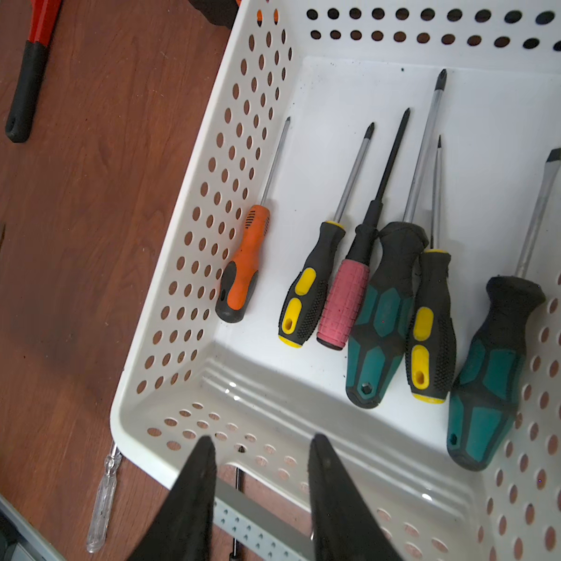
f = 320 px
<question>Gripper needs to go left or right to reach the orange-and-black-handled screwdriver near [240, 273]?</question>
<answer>Should be left.</answer>
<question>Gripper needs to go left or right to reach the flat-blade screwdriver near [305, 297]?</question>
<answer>Should be right.</answer>
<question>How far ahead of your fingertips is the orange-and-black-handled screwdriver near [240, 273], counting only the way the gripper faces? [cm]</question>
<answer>The orange-and-black-handled screwdriver near [240, 273] is 14.0 centimetres ahead.</answer>
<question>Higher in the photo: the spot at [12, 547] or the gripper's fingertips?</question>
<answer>In the photo, the gripper's fingertips appear higher than the spot at [12, 547].</answer>
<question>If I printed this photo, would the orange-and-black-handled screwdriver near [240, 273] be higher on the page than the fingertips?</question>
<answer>Yes.</answer>
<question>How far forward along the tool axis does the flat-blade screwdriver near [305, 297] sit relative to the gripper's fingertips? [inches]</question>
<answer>That'd be 4.6 inches.</answer>
